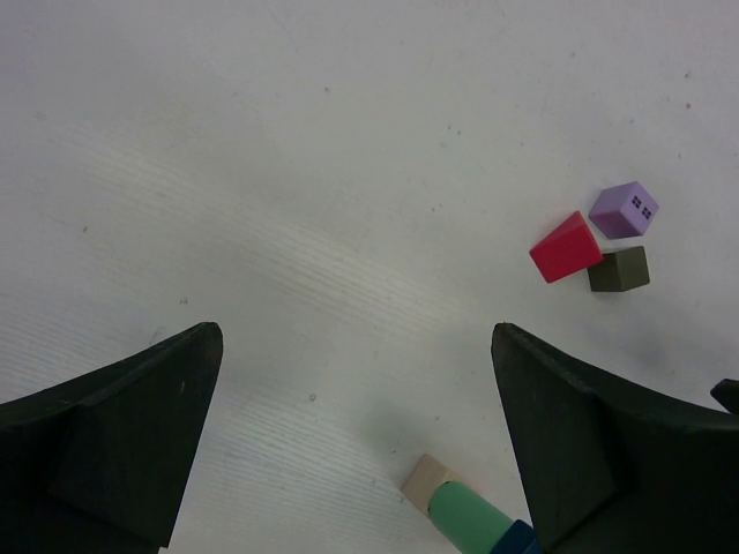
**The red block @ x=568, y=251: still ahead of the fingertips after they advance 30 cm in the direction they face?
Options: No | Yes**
No

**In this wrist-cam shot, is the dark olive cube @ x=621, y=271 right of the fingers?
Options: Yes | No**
Yes

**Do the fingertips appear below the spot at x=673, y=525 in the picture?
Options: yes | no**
no

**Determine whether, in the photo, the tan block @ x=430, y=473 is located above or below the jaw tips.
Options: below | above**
below

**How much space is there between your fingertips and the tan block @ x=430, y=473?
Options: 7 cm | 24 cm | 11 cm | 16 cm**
16 cm

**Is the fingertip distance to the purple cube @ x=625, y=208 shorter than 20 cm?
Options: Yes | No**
No

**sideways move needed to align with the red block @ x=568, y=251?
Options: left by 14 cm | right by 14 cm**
right by 14 cm

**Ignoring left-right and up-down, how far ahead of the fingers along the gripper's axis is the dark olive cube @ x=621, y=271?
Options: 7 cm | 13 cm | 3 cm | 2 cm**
13 cm

